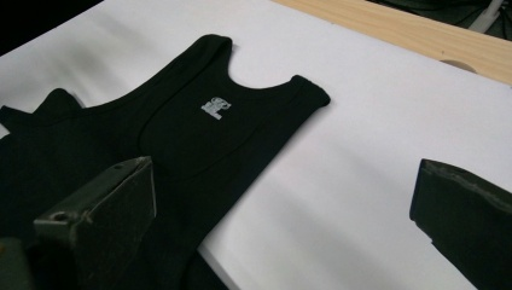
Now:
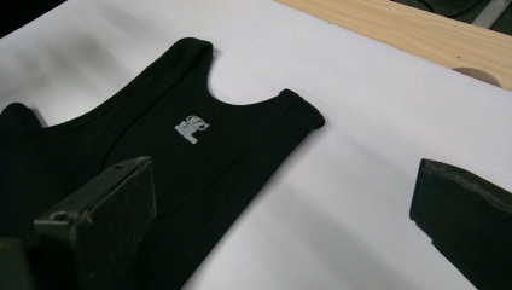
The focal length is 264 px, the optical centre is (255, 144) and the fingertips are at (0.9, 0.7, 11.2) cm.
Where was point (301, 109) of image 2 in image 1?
[309, 91]
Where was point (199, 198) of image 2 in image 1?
[225, 161]
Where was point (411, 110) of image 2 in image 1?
[402, 91]
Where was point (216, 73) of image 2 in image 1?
[235, 63]
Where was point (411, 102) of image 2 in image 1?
[402, 85]
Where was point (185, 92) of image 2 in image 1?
[209, 78]
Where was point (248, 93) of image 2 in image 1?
[263, 78]
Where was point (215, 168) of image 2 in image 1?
[238, 138]
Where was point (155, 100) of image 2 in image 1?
[182, 85]
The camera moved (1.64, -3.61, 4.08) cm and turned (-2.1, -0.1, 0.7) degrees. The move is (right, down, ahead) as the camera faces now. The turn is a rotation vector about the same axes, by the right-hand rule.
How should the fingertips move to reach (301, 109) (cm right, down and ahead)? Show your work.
In image 1: (309, 91)
Lens distortion: small
With the camera's turn undone = (309, 91) rotated by (2.1, 0.1, -0.7) degrees = (309, 80)
Shift in y = 80 − 109 = -29 px
Pixels from centre = 80 − 144 = -64 px
Depth = (focal length × move down − pixels from centre × move ahead) / shift = (264 × (-3.61) − (-64) × 4.08) / (-29) = (-953.04 − (-261.12)) / (-29) = -691.92 / (-29) = 23.9 cm
Right of the camera = (x − centre x) × depth / focal length = (301 − 255) × 23.9 / 264 = 4.2 cm
Down from the camera = (y − centre y) × depth / focal length = (109 − 144) × 23.9 / 264 = -3.2 cm
From the fingertips = (right, down, depth) − fingertips = (4.2, -3.2, 23.9) − (0.9, 0.7, 11.2) = (3.3, -3.9, 12.7) cm
If I closed now, would that point be between the fingertips? no
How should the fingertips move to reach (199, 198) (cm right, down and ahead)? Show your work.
In image 1: (225, 161)
Lens distortion: small
With the camera's turn undone = (225, 161) rotated by (2.1, 0.1, -0.7) degrees = (226, 152)
Shift in y = 152 − 198 = -46 px
Pixels from centre = 152 − 144 = 8 px
Depth = (focal length × move down − pixels from centre × move ahead) / shift = (264 × (-3.61) − 8 × 4.08) / (-46) = (-953.04 − 32.64) / (-46) = -985.68 / (-46) = 21.4 cm
Right of the camera = (x − centre x) × depth / focal length = (199 − 255) × 21.4 / 264 = -4.5 cm
Down from the camera = (y − centre y) × depth / focal length = (198 − 144) × 21.4 / 264 = 4.4 cm
From the fingertips = (right, down, depth) − fingertips = (-4.5, 4.4, 21.4) − (0.9, 0.7, 11.2) = (-5.4, 3.7, 10.2) cm
If I closed now, would that point be between the fingertips? no
